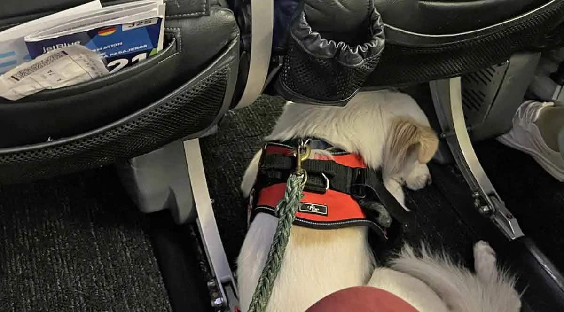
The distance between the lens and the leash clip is 1.29 m.
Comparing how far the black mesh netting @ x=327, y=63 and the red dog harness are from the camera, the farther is the red dog harness.
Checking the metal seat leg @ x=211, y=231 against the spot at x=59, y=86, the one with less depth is the spot at x=59, y=86.
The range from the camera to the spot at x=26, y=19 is 0.98 m.
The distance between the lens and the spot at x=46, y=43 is 0.98 m.
